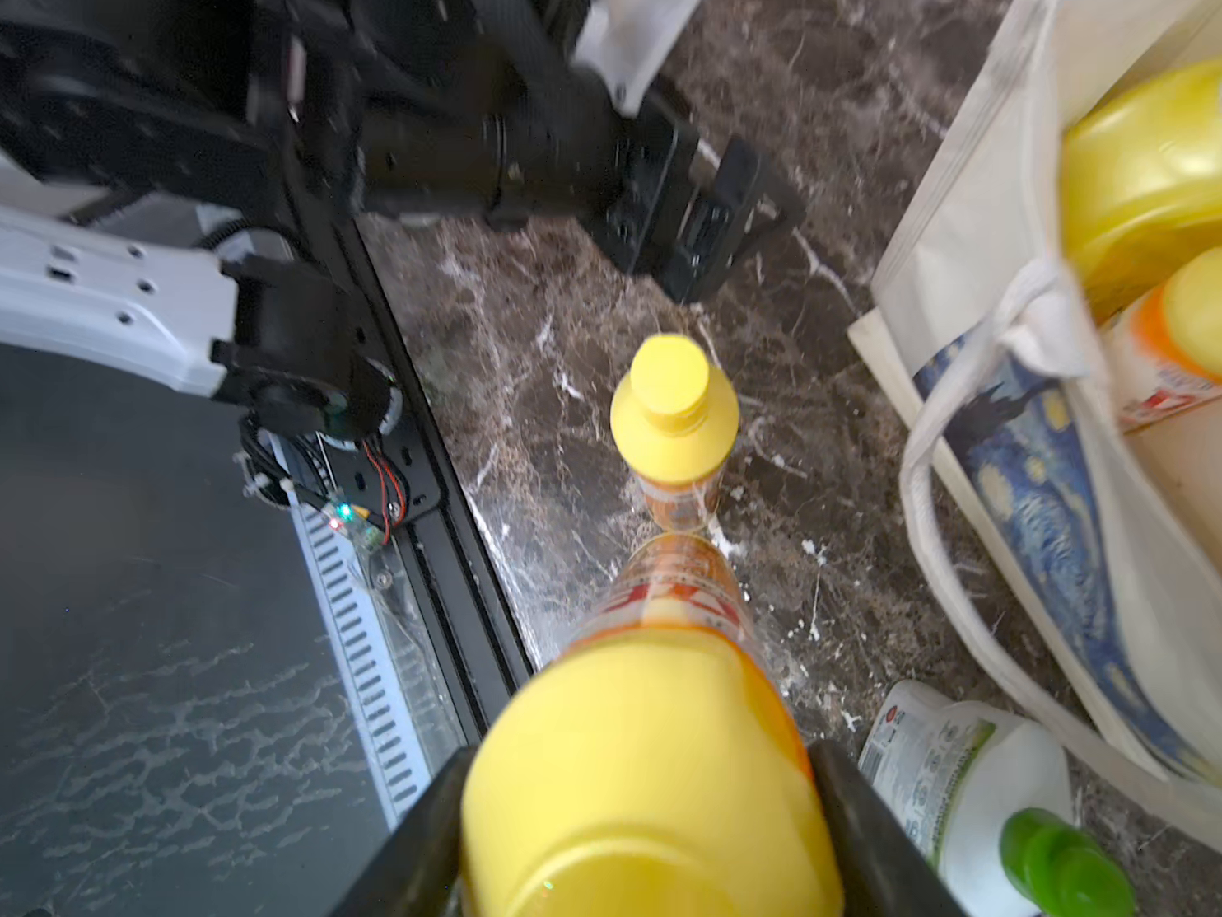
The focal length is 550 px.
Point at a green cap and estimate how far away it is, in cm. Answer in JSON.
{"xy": [1057, 865], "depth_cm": 19.0}
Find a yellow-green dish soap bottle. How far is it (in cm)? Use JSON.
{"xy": [1205, 158], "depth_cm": 21.8}
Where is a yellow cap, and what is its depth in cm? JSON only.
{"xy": [673, 409], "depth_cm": 18.9}
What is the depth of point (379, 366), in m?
0.446
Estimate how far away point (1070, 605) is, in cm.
26.6
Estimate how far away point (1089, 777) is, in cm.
36.2
